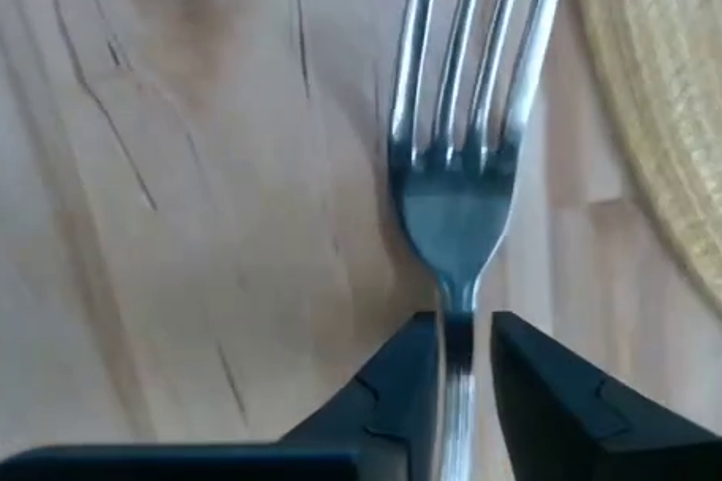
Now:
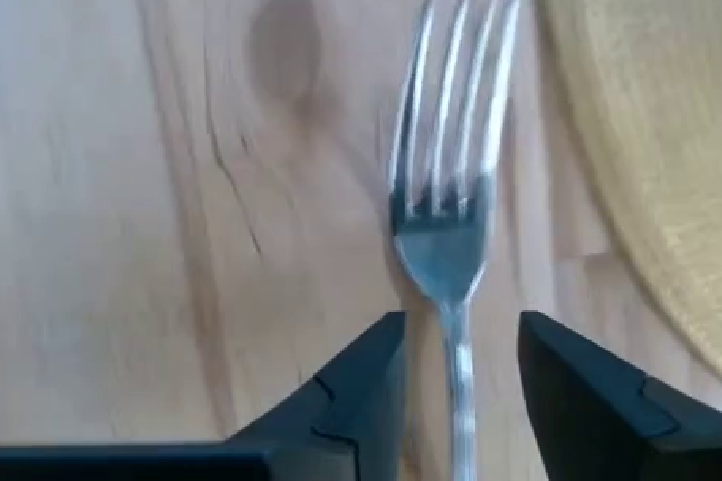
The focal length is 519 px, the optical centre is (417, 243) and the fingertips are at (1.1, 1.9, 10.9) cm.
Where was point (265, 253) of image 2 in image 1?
[159, 203]
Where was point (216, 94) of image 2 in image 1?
out of view
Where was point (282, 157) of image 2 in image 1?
[170, 75]
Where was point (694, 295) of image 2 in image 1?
out of view
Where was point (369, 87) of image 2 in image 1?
out of view
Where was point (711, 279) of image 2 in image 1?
out of view
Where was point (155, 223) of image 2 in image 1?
[5, 164]
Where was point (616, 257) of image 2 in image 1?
[633, 203]
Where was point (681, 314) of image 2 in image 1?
[713, 275]
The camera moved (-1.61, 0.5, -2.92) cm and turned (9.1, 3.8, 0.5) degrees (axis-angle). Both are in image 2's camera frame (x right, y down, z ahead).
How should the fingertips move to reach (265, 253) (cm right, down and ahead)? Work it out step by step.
Match in image 1: (159, 203)
Lens distortion: small
Corrected for the turn = (159, 203) rotated by (-9.1, -3.8, -0.5) degrees = (114, 288)
Shift in x = 114 − 265 = -151 px
Pixels from centre = 114 − 417 = -303 px
Depth = (focal length × move right − pixels from centre × move ahead) / shift = (519 × (-1.61) − (-303) × (-2.92)) / (-151) = (-835.59 − 884.76) / (-151) = -1720.35 / (-151) = 11.4 cm
Right of the camera = (x − centre x) × depth / focal length = (265 − 417) × 11.4 / 519 = -3.3 cm
Down from the camera = (y − centre y) × depth / focal length = (253 − 243) × 11.4 / 519 = 0.2 cm
Offset = (right, down, depth) − fingertips = (-3.3, 0.2, 11.4) − (1.1, 1.9, 10.9) = (-4.4, -1.7, 0.5) cm
Between the fingers? maybe
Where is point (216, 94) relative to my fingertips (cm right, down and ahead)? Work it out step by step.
Match in image 1: out of view, so can't triangulate
Depth by eye ≈ 10.7 cm
Right of the camera = (x − centre x) × depth / focal length = (216 − 417) × 10.7 / 519 = -4.1 cm
Down from the camera = (y − centre y) × depth / focal length = (94 − 243) × 10.7 / 519 = -3.1 cm
Offset = (right, down, depth) − fingertips = (-4.1, -3.1, 10.7) − (1.1, 1.9, 10.9) = (-5.2, -5.0, -0.2) cm
Between the fingers? no
